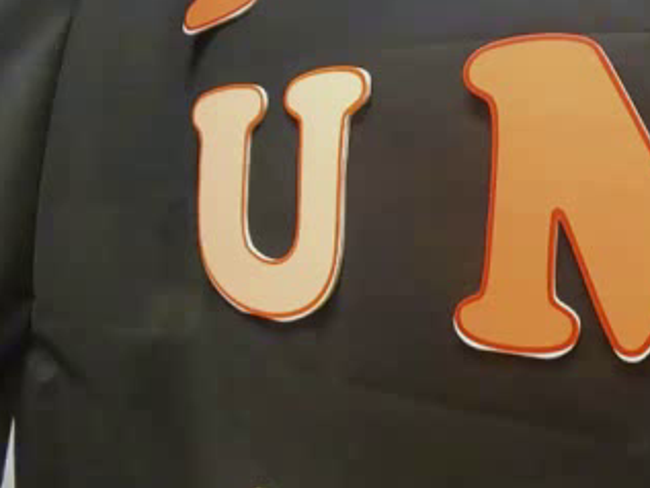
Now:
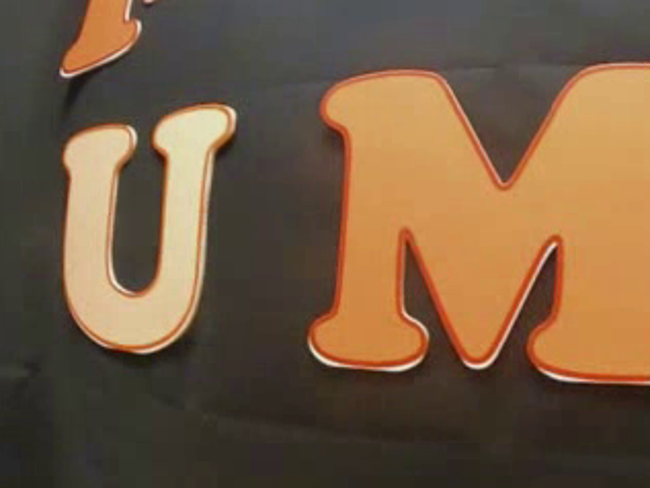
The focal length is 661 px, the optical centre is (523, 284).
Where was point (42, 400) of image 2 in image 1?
[179, 365]
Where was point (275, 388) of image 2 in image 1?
[419, 366]
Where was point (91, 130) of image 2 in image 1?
[219, 90]
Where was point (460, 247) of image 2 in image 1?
[617, 231]
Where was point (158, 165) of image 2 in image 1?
[292, 128]
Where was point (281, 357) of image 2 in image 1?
[426, 336]
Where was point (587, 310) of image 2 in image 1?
out of view
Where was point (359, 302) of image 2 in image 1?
[508, 284]
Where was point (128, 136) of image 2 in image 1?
[258, 97]
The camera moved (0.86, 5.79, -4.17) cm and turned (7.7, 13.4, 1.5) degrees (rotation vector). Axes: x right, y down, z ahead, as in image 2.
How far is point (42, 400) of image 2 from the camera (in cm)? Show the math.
Match in image 1: (179, 365)
Lens distortion: too large to triangulate
Depth ≈ 66.8 cm
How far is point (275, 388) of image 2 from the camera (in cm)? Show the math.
Match in image 1: (419, 366)
Lens distortion: too large to triangulate
Depth ≈ 58.8 cm
